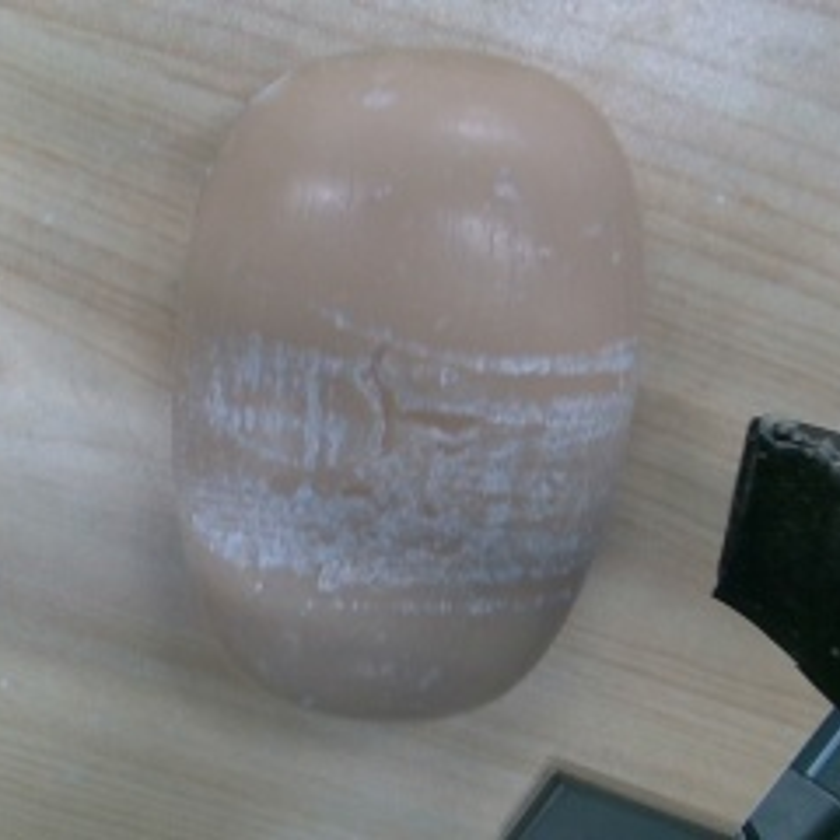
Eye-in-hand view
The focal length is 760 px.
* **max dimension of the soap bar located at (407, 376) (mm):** 82
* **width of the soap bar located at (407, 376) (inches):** 2.1
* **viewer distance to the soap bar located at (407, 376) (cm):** 7.4
